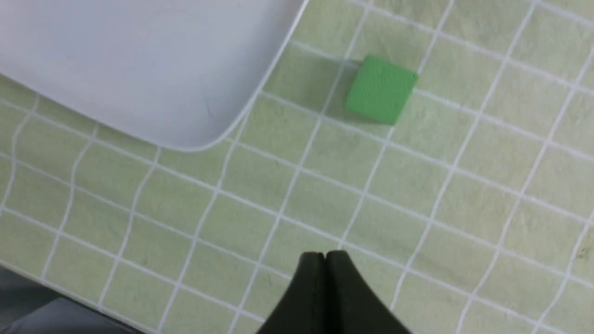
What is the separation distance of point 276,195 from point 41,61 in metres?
0.19

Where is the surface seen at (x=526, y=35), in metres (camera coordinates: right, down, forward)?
(0.143, -0.090, 0.274)

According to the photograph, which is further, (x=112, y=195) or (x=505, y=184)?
(x=112, y=195)

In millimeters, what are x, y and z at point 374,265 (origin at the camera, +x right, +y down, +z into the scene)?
(48, 63, 294)

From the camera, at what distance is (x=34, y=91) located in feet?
0.95

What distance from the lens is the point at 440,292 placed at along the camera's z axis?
0.29 metres

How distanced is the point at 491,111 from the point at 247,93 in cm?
16.2

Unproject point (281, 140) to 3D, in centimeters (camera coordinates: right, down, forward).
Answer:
(-1.7, -2.4, 29.3)

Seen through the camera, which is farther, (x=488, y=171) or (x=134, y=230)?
(x=134, y=230)

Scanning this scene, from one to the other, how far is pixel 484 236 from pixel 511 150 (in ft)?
0.20

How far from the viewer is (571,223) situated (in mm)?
281

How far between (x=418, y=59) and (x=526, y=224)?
0.434 ft

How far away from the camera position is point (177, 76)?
11.50 inches

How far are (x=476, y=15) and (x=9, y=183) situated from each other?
0.35 metres

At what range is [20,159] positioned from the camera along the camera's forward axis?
30.9 centimetres

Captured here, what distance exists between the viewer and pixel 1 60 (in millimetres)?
295

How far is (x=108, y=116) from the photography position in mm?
288

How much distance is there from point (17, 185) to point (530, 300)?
1.224 feet

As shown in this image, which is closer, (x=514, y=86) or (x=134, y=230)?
(x=514, y=86)

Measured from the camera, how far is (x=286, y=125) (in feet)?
0.96

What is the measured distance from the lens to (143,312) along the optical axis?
0.31 meters
